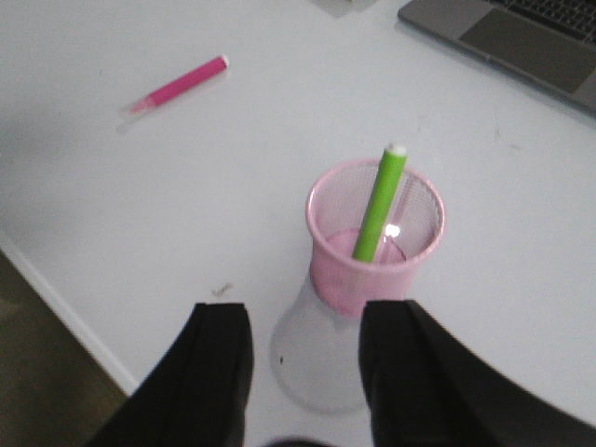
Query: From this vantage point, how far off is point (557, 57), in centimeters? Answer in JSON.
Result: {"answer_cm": 50.2}
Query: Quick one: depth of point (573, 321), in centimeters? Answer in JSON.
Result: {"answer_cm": 35.6}
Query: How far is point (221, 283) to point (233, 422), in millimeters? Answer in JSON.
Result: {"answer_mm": 303}
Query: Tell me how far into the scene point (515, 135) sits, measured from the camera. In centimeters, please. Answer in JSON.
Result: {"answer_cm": 45.6}
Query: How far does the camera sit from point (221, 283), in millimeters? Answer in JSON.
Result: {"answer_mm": 379}
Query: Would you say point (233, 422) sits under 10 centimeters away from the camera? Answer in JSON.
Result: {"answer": true}
